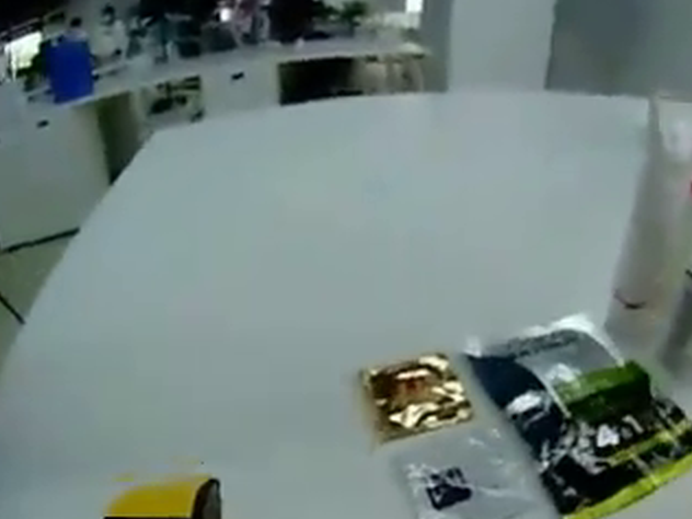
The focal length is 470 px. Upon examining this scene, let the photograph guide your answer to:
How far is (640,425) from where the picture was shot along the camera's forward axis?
234mm

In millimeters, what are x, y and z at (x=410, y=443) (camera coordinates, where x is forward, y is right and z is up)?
(260, 35, -110)

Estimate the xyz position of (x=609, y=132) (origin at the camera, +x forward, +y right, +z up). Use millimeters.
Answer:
(823, 532, 275)

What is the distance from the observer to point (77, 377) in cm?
33.6

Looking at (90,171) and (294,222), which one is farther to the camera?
(90,171)

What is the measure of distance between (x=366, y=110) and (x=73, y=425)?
34.72 inches

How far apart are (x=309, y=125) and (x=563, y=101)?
2.234ft

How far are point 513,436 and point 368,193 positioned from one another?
387 mm

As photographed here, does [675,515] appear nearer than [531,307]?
Yes

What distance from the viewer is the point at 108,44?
4.259 meters

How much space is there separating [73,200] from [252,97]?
3.857ft

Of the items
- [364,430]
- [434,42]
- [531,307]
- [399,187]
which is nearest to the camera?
[364,430]

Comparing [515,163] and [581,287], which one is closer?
[581,287]

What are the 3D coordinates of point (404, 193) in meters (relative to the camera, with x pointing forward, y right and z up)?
(0.576, 0.072, 0.082)

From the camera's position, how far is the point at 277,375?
0.323 meters

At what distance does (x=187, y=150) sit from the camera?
858mm

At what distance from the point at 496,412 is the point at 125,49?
202.07 inches

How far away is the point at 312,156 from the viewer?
735 mm

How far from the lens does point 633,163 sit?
2.158 ft

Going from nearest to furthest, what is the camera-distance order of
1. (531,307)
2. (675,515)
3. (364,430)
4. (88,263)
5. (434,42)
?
(675,515) → (364,430) → (531,307) → (88,263) → (434,42)

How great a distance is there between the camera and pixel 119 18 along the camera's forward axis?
13.664 ft

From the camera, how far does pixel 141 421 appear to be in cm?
29.3

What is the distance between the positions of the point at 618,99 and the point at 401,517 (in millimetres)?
1376
